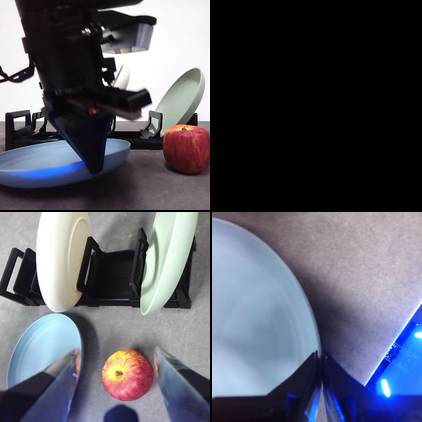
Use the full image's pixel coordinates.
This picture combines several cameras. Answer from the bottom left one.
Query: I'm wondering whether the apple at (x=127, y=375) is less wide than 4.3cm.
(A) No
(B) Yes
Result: (A) No
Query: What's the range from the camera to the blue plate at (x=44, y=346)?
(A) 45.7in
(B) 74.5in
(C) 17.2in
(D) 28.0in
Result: (C) 17.2in
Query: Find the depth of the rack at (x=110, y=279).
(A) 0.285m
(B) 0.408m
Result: (B) 0.408m
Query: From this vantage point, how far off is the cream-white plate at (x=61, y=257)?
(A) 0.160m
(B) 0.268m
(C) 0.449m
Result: (B) 0.268m
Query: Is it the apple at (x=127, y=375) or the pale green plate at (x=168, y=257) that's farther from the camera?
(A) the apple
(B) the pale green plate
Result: (A) the apple
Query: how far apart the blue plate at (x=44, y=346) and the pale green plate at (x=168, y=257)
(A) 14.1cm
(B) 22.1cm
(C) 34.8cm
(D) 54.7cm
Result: (C) 34.8cm
